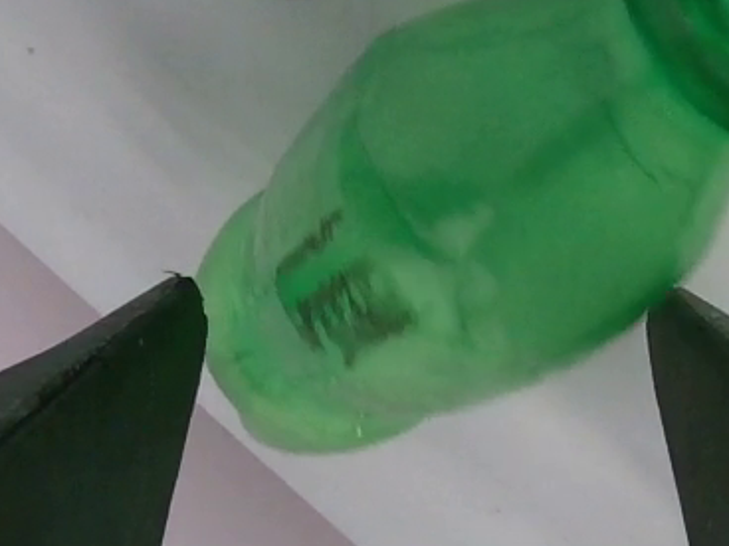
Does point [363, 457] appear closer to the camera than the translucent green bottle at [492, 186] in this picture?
no

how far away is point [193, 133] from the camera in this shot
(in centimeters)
24.0 cm

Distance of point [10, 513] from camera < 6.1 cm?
no

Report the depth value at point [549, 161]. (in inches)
4.1 in

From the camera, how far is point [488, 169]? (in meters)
0.107 m

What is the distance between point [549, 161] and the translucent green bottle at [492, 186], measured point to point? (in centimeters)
0.8 cm

